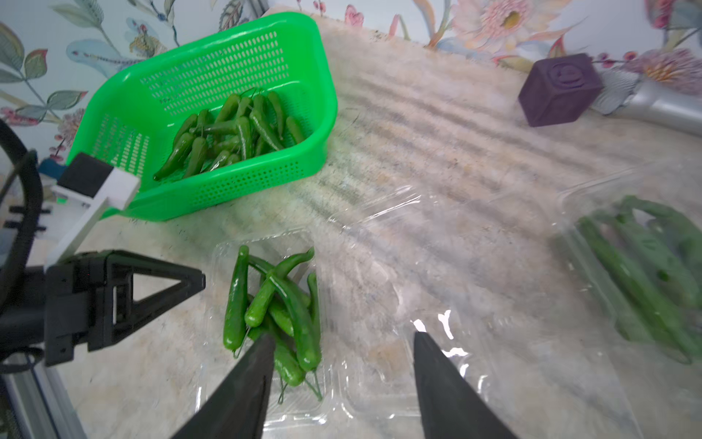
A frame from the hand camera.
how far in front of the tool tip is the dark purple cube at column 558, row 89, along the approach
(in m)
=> roughly 0.270 m
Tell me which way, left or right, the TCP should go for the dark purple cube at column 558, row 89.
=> right
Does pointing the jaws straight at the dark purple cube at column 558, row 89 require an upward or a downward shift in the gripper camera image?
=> up
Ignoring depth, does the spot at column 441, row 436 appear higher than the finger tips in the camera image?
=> no
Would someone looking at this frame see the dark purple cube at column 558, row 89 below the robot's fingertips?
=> no
